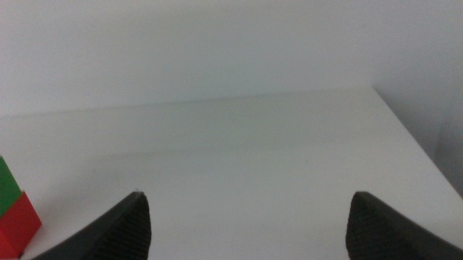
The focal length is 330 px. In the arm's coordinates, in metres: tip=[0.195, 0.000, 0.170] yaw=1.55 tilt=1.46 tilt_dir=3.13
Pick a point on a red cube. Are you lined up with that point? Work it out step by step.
Red cube: pixel (17, 222)
Going straight down, the gripper lands: below the image
Gap right in the image ≈ -0.252 m
Gap up in the image ≈ 0.175 m
Image right, in the arm's axes = (cos(yaw), sin(yaw)) = (cos(1.55), sin(1.55)) = (0.021, 1.000)
Image up, in the arm's axes = (-sin(yaw), cos(yaw)) = (-1.000, 0.021)
Move = gap right · image right + gap up · image up = -0.252 · (0.021, 1.000) + 0.175 · (-1.000, 0.021) = (-0.180, -0.248) m
New position = tip + move = (0.195, 0.000) + (-0.180, -0.248) = (0.015, -0.248) m
Length of the move = √((-0.180)² + (-0.248)²) = 0.306 m
Lined up (within 0.02 m)? 0.306 ≥ 0.02, so no
